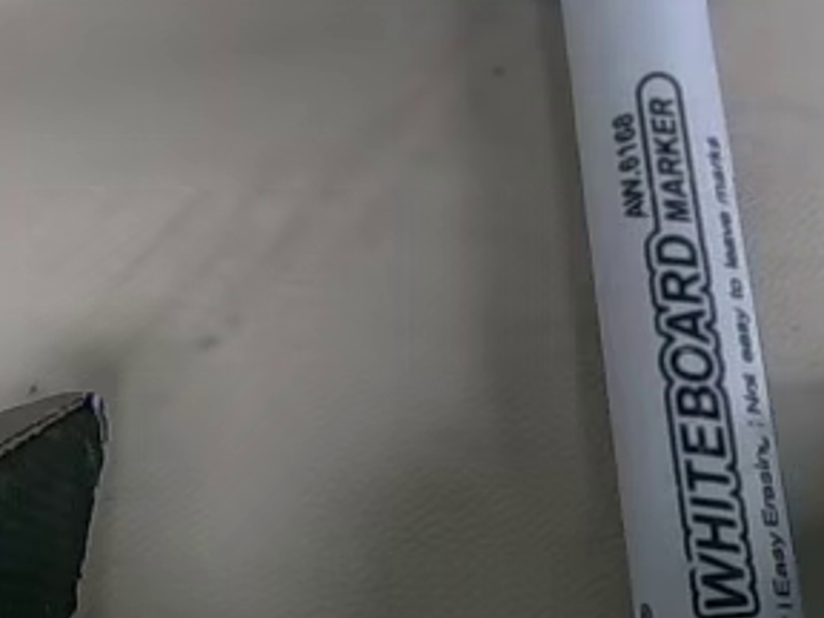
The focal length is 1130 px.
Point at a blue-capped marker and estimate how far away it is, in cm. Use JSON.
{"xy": [710, 470], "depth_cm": 9.4}
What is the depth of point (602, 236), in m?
0.104
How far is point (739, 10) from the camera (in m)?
0.123
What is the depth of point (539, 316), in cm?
11.2
